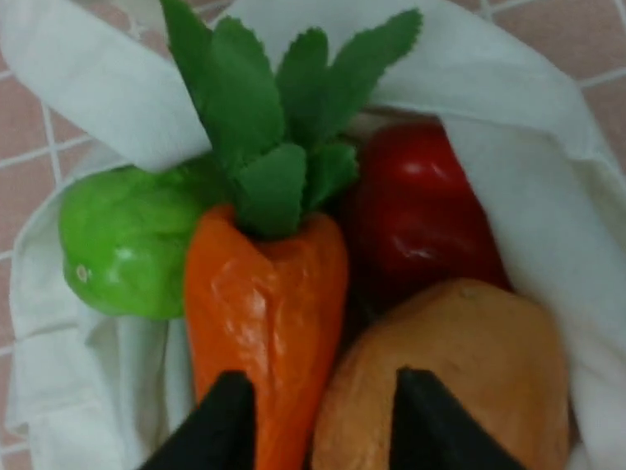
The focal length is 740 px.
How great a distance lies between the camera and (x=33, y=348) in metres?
0.222

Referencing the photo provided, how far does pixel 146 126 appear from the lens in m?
0.177

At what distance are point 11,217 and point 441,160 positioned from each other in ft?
0.649

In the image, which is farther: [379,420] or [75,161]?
[75,161]

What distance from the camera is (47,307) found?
22.0 centimetres

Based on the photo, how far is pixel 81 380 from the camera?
218 millimetres

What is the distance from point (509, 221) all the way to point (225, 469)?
12.4cm

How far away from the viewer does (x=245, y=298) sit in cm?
16.4

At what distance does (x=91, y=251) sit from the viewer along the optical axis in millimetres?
184

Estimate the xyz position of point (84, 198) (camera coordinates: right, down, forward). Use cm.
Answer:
(-5.8, -0.9, 19.0)

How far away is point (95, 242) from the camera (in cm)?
18.4

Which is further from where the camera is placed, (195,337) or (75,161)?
(75,161)

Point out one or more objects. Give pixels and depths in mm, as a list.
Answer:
- potato (462, 364): 163 mm
- bag (520, 100): 198 mm
- carrot (263, 306): 163 mm
- cucumber (128, 246): 182 mm

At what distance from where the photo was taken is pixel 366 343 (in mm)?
176

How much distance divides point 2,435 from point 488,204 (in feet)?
0.718

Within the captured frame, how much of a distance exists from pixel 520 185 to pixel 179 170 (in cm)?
8.7

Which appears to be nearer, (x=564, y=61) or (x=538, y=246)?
(x=538, y=246)

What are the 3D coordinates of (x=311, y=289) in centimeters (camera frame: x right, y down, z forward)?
(0.0, 1.2, 16.8)
